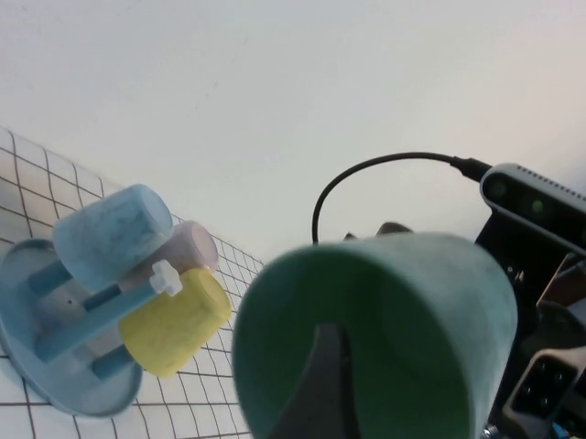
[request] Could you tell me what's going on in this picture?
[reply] A black gripper is close to the camera with a cup, while more pastel cups and a blue rack-like object sit on a white surface with a dark grid.
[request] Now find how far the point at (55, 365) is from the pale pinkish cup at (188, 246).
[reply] 158 mm.
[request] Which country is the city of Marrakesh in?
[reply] Marrakesh is in Morocco.
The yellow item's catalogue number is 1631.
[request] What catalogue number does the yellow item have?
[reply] It's 1631.
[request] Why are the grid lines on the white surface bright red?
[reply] The grid lines are actually dark, not red.
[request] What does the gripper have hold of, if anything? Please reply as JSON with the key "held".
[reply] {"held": "pale green-blue cup"}
